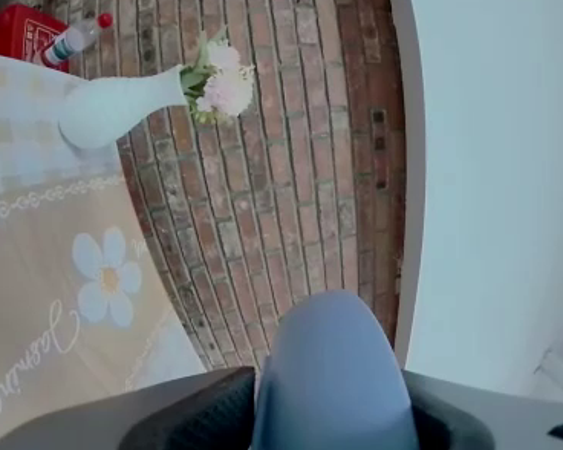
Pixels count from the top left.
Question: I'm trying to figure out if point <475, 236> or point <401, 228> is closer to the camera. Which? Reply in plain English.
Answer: Comparing point <475, 236> and point <401, 228>, the smaller distance from the camera belongs to point <475, 236>.

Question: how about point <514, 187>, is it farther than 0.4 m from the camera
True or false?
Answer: true

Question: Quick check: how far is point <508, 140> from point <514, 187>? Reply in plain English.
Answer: Straight-line distance, point <508, 140> to point <514, 187>: 0.151 m.

